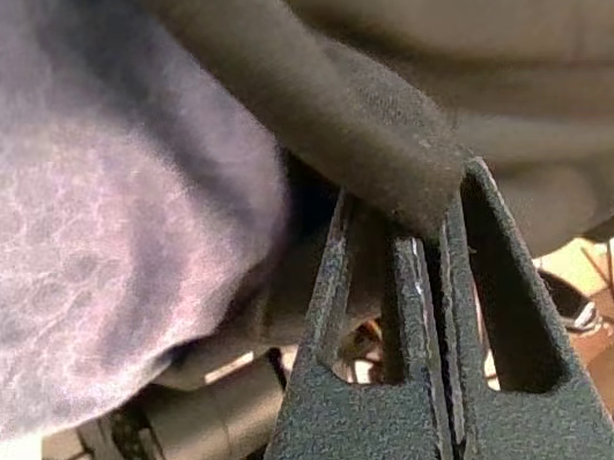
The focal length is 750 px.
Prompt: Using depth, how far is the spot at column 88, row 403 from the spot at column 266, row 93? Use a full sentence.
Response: In the real scene, the spot at column 88, row 403 and the spot at column 266, row 93 are separated by 9.5 centimetres, point to point.

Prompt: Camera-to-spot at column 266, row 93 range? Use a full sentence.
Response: In camera coordinates, the spot at column 266, row 93 has a depth of 9.5 centimetres.

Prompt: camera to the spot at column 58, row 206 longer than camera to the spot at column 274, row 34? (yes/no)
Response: yes

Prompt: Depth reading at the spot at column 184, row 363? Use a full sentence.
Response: Looking through the camera, the spot at column 184, row 363 is about 17.6 centimetres away.

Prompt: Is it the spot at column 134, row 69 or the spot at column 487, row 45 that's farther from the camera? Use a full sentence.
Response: Seen from the camera, of the spot at column 134, row 69 and the spot at column 487, row 45 the further one is the spot at column 487, row 45.

